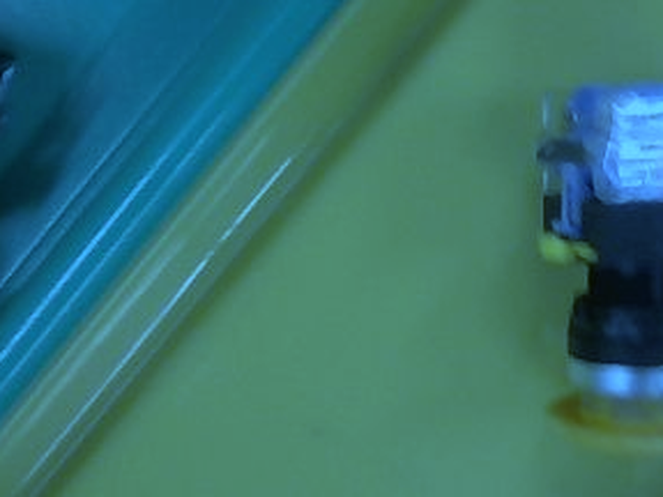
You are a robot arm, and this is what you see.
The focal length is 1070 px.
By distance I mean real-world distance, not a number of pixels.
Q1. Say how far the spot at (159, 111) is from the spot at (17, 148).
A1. I'd say 1.4 in.

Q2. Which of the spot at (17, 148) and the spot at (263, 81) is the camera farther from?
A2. The spot at (17, 148), I'd say.

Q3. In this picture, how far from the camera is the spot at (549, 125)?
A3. Maybe 9.3 in.

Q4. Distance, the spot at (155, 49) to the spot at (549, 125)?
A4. My estimate is 3.4 in.

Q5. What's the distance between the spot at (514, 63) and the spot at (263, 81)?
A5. Around 2.4 in.

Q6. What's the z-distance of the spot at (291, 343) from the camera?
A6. Roughly 9.7 in.

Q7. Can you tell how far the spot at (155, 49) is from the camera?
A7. Somewhere near 9.3 in.

